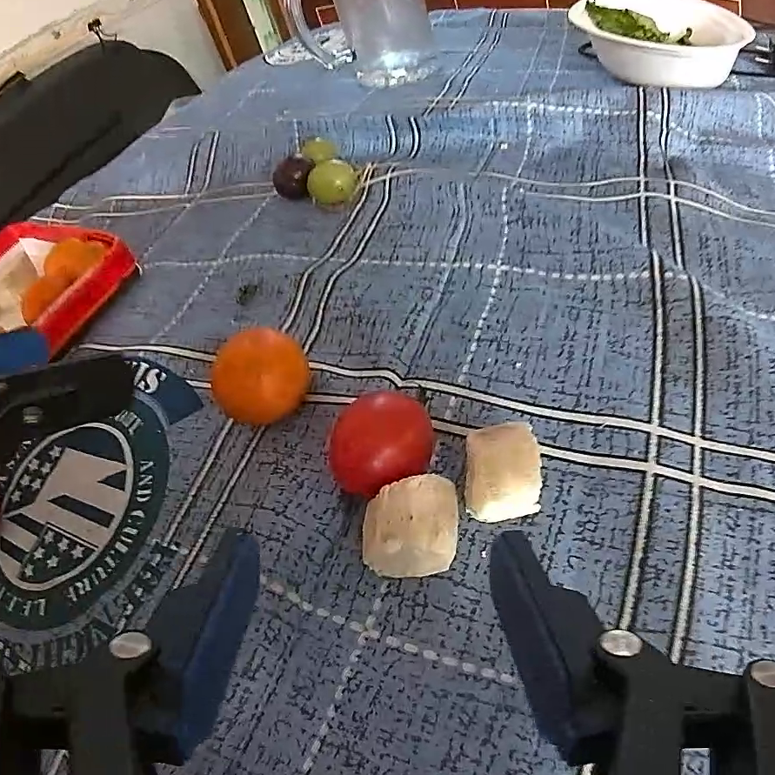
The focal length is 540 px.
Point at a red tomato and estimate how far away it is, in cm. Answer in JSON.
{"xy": [380, 442], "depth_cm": 15.0}
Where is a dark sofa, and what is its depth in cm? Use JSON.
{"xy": [10, 153], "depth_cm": 88.7}
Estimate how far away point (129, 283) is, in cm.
30.0
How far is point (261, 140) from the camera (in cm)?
34.6
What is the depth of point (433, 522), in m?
0.137
